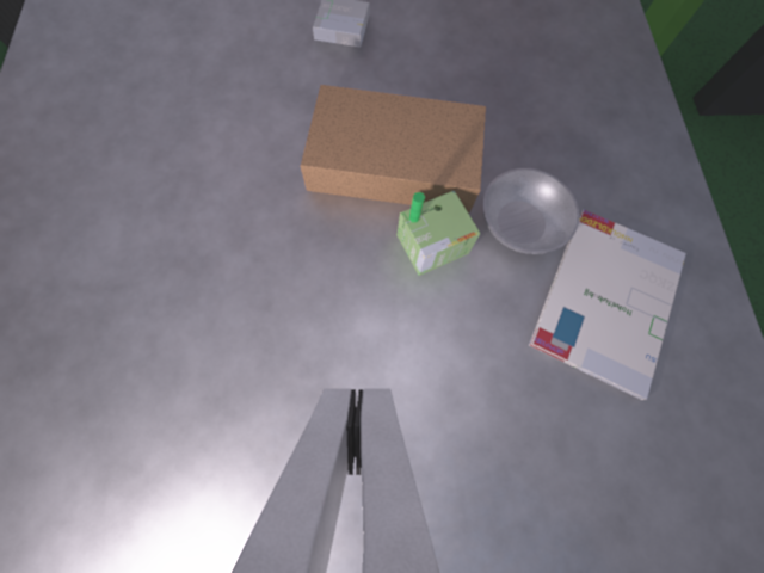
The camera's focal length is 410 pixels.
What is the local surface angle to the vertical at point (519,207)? 89 degrees
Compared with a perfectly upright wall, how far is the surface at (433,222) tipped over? 90 degrees
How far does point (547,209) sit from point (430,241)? 178 mm
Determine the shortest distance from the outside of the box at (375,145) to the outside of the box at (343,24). 131 mm
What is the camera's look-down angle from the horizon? 70 degrees
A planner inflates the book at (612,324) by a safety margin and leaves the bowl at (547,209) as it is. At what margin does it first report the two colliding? 16 mm
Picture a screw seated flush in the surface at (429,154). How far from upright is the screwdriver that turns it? 0 degrees
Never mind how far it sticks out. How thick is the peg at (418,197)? 12 mm
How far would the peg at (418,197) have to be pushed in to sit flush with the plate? 43 mm
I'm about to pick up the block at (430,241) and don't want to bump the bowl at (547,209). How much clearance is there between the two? 24 mm
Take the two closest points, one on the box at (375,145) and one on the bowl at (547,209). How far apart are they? 8 mm
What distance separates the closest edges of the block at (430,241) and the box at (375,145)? 7 mm
